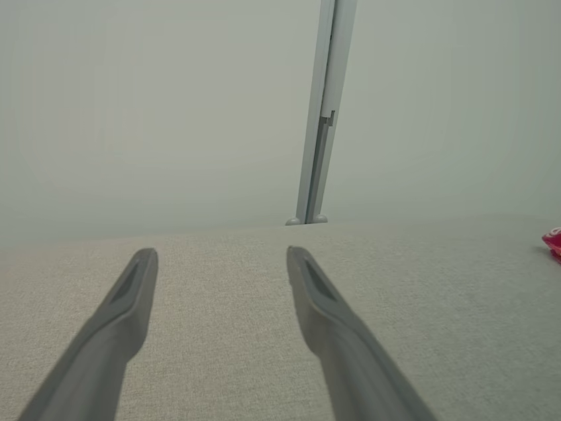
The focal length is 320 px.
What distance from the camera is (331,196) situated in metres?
0.872

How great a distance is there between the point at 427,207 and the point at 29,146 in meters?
0.986

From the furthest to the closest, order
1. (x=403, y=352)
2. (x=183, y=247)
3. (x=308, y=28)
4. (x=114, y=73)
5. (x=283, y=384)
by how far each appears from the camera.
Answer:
(x=308, y=28), (x=114, y=73), (x=183, y=247), (x=403, y=352), (x=283, y=384)

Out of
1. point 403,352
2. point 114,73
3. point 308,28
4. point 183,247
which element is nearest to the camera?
point 403,352

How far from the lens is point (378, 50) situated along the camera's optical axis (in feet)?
2.452

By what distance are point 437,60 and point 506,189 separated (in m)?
0.461

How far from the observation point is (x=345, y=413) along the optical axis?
0.214 feet

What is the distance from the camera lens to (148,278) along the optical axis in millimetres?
86

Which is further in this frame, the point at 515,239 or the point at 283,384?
the point at 515,239

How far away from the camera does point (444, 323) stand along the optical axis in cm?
33.7

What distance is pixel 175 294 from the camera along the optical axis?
0.335 metres

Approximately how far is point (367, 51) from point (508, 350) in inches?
24.78

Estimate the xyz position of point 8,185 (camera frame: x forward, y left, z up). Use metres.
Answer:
(0.588, 0.556, 0.056)

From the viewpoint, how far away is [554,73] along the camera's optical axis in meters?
0.895

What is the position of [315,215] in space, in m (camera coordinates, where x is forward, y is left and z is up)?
(0.885, -0.090, -0.015)

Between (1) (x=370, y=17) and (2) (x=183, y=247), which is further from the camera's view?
(1) (x=370, y=17)

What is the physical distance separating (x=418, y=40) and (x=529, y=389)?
0.707 meters

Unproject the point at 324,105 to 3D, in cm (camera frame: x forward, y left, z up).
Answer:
(77.1, -9.5, 23.5)

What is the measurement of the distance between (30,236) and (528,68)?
1.227 metres

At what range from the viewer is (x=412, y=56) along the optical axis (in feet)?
2.537

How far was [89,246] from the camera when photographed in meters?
0.430

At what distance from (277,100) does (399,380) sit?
709 mm

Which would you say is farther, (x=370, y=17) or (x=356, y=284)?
(x=370, y=17)
